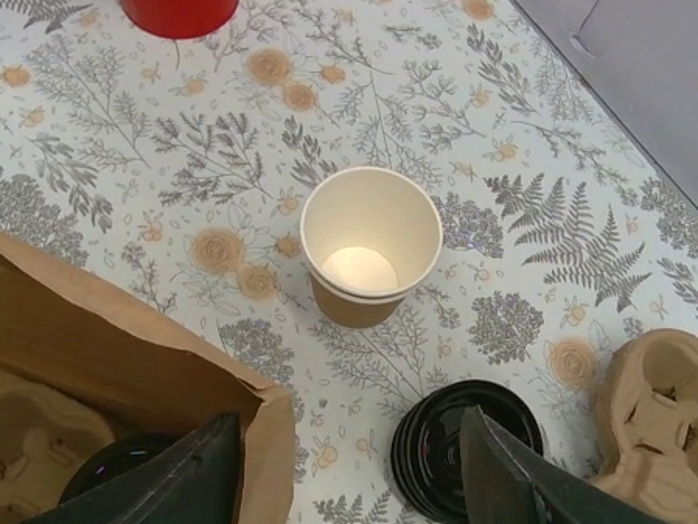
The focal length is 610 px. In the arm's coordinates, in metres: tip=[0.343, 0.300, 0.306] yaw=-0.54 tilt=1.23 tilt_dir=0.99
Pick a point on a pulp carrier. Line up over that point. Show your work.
Pulp carrier: at (6, 451)
Going straight down, the gripper lands at: (314, 522)
Offset right in the image ≈ -0.203 m
Offset up in the image ≈ 0.041 m
Image right, in the arm's axes = (cos(yaw), sin(yaw)) = (cos(-0.54), sin(-0.54)) = (0.858, -0.514)
Image up, in the arm's axes = (-sin(yaw), cos(yaw)) = (0.514, 0.858)
Move = offset right * image right + offset up * image up = -0.203 * (0.858, -0.514) + 0.041 * (0.514, 0.858) = (-0.153, 0.140) m
New position = tip + move = (0.343, 0.300) + (-0.153, 0.140) = (0.190, 0.440) m
Distance to move = sqrt((-0.153)^2 + 0.140^2) = 0.207 m
Already lined up (within 0.02 m)? 0.207 >= 0.02, so no
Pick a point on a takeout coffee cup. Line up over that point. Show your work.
Takeout coffee cup: at (370, 246)
Going straight down, the gripper lands at: (314, 522)
Offset right in the image ≈ 0.036 m
Offset up in the image ≈ 0.198 m
Image right, in the arm's axes = (cos(yaw), sin(yaw)) = (cos(-0.54), sin(-0.54)) = (0.858, -0.514)
Image up, in the arm's axes = (-sin(yaw), cos(yaw)) = (0.514, 0.858)
Move = offset right * image right + offset up * image up = 0.036 * (0.858, -0.514) + 0.198 * (0.514, 0.858) = (0.133, 0.151) m
New position = tip + move = (0.343, 0.300) + (0.133, 0.151) = (0.476, 0.451) m
Distance to move = sqrt(0.133^2 + 0.151^2) = 0.201 m
Already lined up (within 0.02 m)? 0.201 >= 0.02, so no
